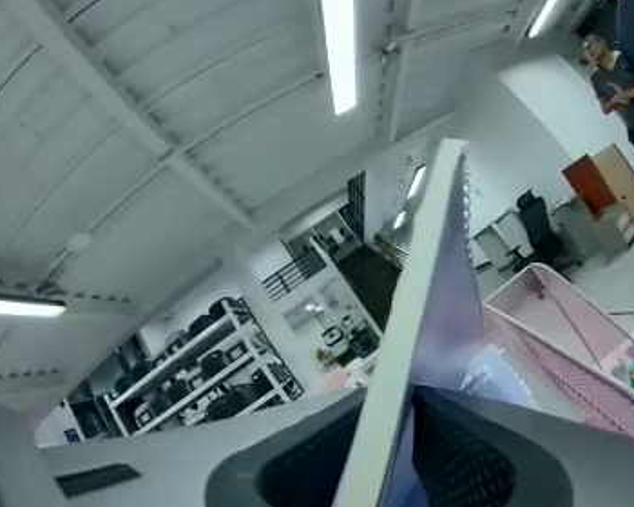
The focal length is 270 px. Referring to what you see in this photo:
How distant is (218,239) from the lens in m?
3.422

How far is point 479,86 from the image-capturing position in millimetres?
2698

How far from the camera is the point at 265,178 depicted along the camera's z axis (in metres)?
3.034

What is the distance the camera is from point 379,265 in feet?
20.541

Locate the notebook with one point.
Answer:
[426, 319]

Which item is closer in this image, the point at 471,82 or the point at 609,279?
the point at 609,279

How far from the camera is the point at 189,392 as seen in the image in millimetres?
2884

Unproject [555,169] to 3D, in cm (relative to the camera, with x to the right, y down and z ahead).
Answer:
(269.0, -101.9, 230.6)

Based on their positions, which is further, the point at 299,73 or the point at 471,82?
the point at 471,82

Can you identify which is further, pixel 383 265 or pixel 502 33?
pixel 383 265

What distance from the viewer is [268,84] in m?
1.970

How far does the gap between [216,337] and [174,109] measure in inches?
88.37

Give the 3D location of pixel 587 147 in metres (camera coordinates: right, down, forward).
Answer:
(2.944, -1.249, 1.981)

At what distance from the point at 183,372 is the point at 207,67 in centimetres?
323.2

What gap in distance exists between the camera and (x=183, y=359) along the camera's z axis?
2.984m

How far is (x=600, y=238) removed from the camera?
5.783ft

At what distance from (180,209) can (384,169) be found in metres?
3.037

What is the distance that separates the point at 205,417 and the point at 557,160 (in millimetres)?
4799
